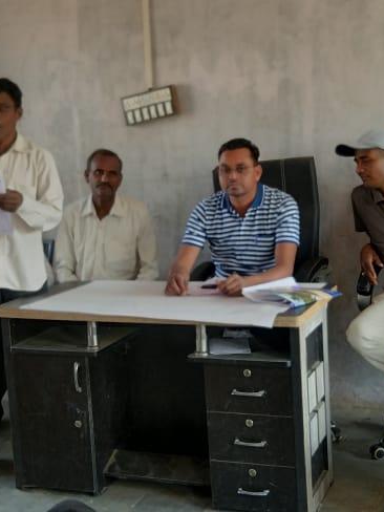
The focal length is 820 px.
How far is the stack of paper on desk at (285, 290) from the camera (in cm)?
287.7
